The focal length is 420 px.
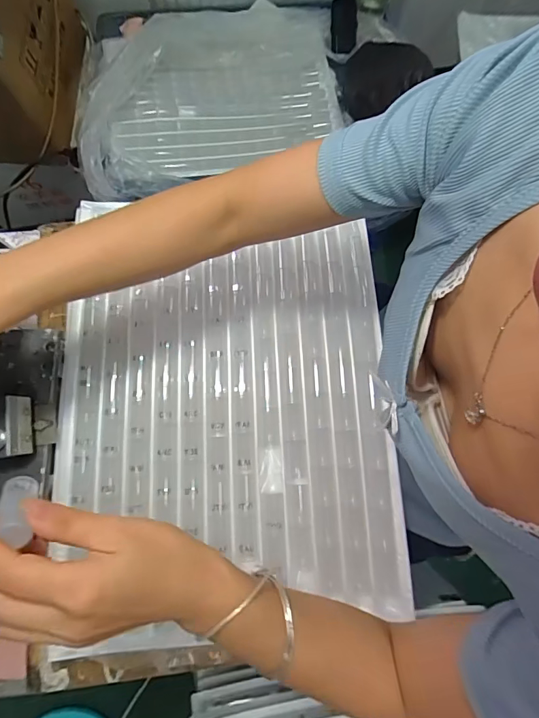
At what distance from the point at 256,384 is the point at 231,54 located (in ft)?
2.442

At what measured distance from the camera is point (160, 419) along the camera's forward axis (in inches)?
17.05

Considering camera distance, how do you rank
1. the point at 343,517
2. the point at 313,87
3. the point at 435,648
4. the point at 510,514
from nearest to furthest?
the point at 510,514
the point at 435,648
the point at 343,517
the point at 313,87

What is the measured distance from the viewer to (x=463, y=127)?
8.30 inches

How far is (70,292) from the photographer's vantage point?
287 millimetres

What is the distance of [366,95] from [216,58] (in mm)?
320

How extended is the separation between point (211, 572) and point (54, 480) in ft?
0.819

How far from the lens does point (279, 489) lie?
430 mm

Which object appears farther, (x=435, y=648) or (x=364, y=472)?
(x=364, y=472)

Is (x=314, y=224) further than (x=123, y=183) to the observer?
No

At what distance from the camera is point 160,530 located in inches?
9.89

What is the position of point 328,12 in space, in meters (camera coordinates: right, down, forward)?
(0.120, -0.714, 0.804)

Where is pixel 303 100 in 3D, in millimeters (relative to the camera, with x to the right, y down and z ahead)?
(68, -520, 799)

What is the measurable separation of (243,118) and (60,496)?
0.726 m

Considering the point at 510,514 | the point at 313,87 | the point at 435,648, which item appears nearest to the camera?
the point at 510,514

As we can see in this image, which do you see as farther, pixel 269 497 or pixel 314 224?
pixel 269 497

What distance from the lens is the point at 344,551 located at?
1.367 feet

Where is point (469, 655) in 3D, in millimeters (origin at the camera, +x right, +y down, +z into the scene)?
(113, 167, 250)

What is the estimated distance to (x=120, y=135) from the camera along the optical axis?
74.6cm

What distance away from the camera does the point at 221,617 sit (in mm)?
256

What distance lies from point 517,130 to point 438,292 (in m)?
0.091

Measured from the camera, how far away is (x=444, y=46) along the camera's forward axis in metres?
1.042

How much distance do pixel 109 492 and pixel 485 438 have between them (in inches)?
13.55
